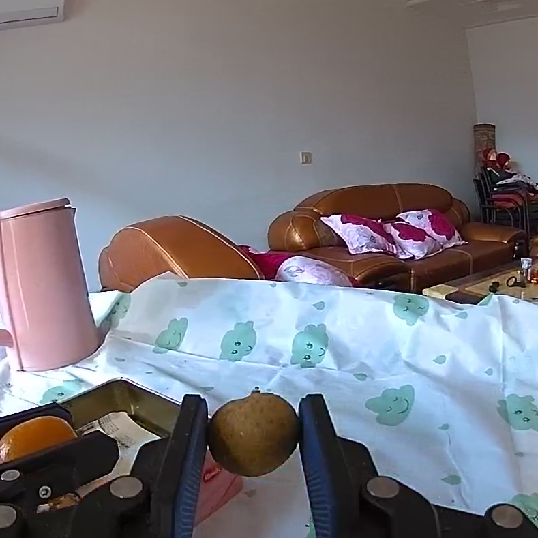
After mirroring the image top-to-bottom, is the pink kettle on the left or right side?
left
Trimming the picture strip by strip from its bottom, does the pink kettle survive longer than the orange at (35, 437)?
yes
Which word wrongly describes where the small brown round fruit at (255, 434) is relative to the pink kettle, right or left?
left
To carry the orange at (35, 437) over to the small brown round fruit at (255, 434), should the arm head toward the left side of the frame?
no
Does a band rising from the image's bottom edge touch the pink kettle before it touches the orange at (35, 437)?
no
